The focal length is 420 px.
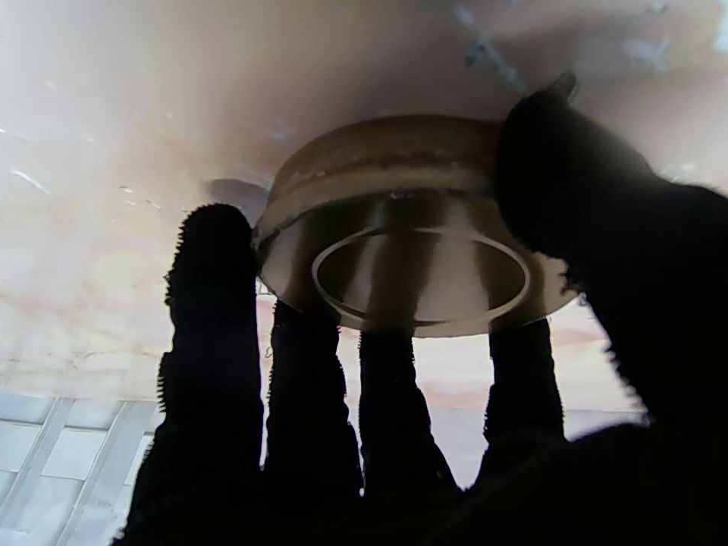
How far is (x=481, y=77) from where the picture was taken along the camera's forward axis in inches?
3.15

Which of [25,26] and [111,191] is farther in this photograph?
[111,191]

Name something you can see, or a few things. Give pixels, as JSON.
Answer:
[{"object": "round metal lid", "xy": [402, 250]}]

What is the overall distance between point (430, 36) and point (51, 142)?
3.68 inches

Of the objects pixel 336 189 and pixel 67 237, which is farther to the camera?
pixel 67 237

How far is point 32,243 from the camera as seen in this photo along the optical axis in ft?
0.477

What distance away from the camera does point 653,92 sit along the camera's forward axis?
0.264ft

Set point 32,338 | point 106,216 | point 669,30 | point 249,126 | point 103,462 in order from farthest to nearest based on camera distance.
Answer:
1. point 103,462
2. point 32,338
3. point 106,216
4. point 249,126
5. point 669,30

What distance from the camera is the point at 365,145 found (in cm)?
9.1

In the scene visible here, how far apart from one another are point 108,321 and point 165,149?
5.68 inches

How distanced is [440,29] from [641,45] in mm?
37

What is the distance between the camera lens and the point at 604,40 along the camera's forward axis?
0.072 meters

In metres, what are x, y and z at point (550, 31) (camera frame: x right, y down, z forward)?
(0.033, -0.043, 0.071)

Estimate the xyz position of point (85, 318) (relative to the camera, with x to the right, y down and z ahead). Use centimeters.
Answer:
(-13.8, 2.3, 21.0)

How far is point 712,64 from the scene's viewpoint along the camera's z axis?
74 millimetres

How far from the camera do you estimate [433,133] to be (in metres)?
0.089

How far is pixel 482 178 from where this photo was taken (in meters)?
0.086

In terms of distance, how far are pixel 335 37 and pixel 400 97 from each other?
0.060 ft
